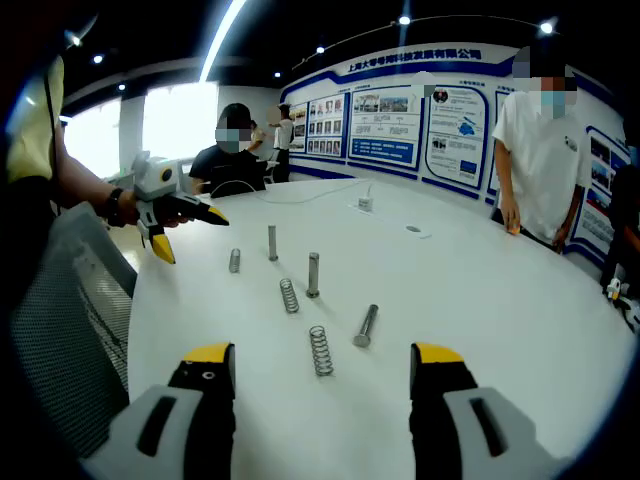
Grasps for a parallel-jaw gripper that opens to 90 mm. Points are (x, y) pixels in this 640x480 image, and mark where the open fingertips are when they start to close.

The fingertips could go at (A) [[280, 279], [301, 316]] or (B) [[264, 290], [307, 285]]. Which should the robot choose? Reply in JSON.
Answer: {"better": "A", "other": "blocked"}

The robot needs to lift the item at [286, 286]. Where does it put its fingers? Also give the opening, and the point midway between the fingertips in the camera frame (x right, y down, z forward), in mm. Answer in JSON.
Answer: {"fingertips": [[280, 277], [290, 320]], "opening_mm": 84, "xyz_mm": [-48, 61, 252]}

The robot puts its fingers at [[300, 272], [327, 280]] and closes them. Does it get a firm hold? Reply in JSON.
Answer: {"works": true}

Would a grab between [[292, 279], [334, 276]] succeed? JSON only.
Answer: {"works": true}

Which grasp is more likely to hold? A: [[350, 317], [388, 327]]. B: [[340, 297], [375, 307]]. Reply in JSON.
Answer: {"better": "A", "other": "finger_hits_object"}

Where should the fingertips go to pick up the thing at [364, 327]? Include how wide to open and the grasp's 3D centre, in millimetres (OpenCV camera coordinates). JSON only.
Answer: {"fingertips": [[353, 321], [382, 328]], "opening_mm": 33, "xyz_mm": [48, 85, 215]}

